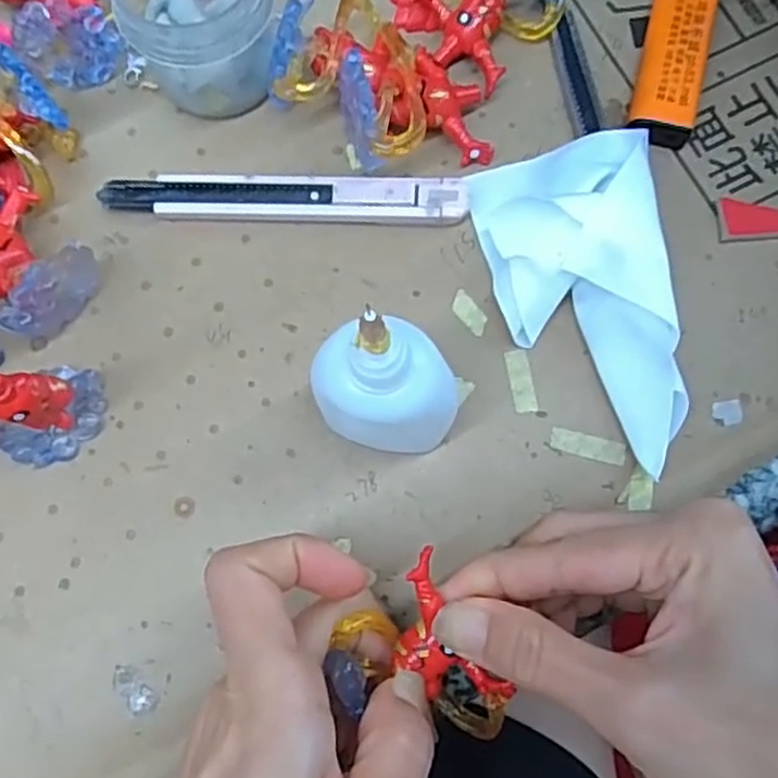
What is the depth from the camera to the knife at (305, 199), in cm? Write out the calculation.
Edges: (97, 196), (467, 201)
Physical size across the view ≈ 13.4 cm
Size in the image = √((467 − 97)² + (201 − 196)²) = 370 px
Focal length ≈ 740 px
Depth = focal length × physical size / size in the image = 740 × 13.4 / 370 = 26.8 cm
